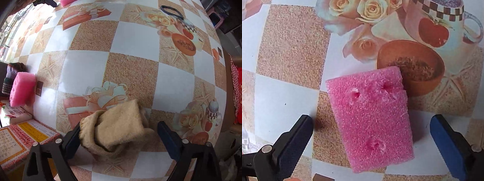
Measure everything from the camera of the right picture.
* **the pink sponge at column 371, row 121 width across:** 4.5 cm
* **spatial distance the checked tablecloth at column 295, row 44 to the pink sponge at column 371, row 121:** 8.2 cm
